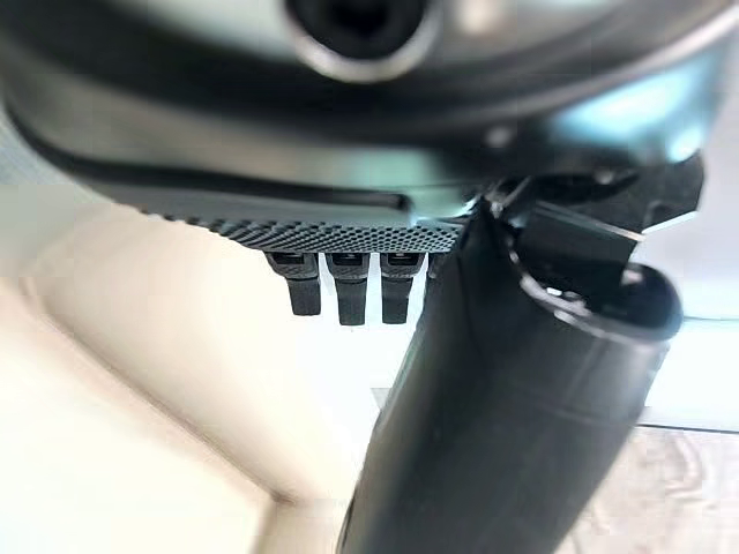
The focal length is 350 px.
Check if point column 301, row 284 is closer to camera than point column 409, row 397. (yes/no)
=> No.
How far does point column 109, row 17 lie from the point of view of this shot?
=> Approximately 0.037 m.
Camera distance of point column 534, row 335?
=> Approximately 0.053 m.
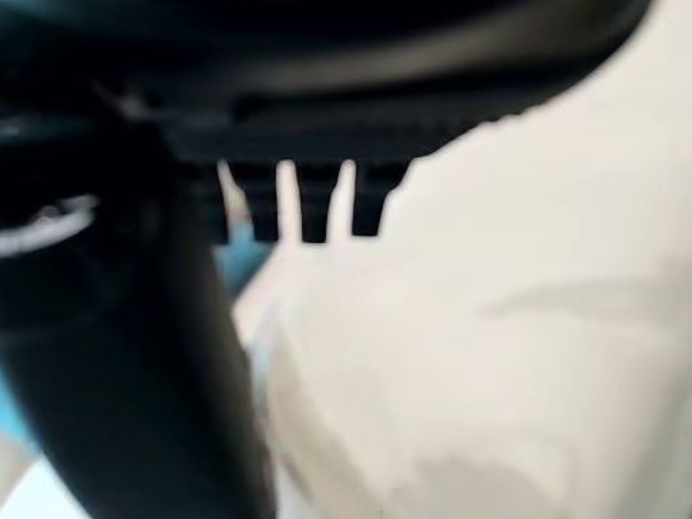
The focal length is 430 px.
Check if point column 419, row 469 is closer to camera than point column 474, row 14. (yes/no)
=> No.
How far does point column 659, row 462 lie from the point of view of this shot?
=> Approximately 0.256 m.
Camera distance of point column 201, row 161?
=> Approximately 0.068 m.
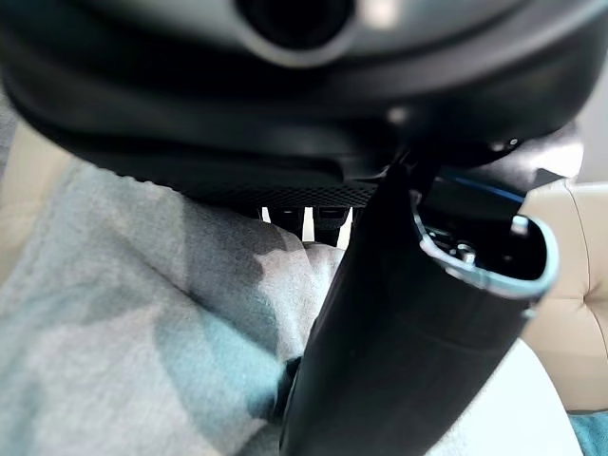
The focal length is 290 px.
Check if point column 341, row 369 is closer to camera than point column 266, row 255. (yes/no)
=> Yes.
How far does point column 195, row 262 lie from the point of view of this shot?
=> Approximately 0.078 m.
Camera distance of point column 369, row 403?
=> Approximately 0.061 m.
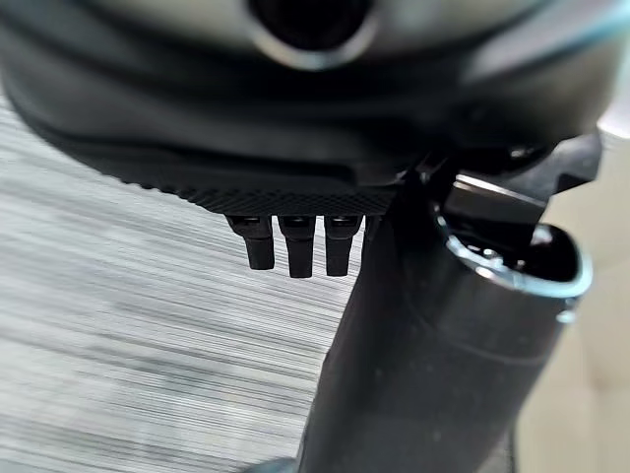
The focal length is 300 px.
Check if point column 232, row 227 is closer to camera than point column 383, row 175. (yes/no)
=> No.
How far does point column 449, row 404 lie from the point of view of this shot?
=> Approximately 0.066 m.
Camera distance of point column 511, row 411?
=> Approximately 0.068 m.
